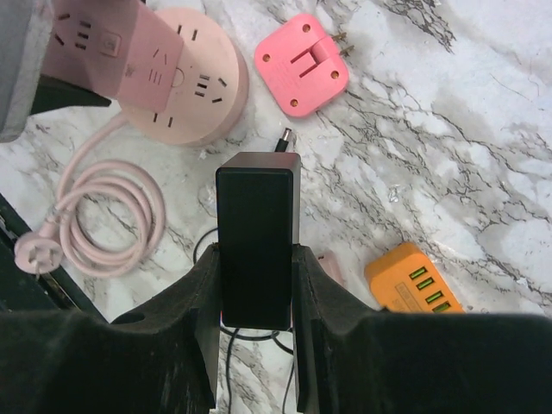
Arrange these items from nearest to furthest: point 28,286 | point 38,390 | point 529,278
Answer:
point 38,390, point 529,278, point 28,286

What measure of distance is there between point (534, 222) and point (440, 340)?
0.962ft

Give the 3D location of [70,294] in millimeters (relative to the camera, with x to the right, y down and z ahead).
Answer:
(-203, 83, 326)

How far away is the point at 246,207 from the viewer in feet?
0.421

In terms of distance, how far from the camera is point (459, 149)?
0.262 meters

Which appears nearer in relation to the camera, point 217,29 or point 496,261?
point 217,29

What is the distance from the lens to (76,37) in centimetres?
19.3

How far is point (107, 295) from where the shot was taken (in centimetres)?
31.7

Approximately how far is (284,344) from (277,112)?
200mm

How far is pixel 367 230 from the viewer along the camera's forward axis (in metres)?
0.279

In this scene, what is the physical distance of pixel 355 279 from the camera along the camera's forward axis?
0.934 feet

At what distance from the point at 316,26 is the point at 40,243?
30.2 centimetres

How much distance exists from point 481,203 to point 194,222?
0.237m

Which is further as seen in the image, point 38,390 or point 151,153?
point 151,153

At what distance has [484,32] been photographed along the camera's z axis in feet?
0.822

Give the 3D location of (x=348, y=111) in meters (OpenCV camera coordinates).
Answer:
(0.055, -0.078, 0.269)

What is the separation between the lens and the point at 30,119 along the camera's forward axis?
1.000ft

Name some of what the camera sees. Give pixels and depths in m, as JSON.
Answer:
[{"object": "black rectangular plastic power brick", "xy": [258, 224], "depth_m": 0.130}]
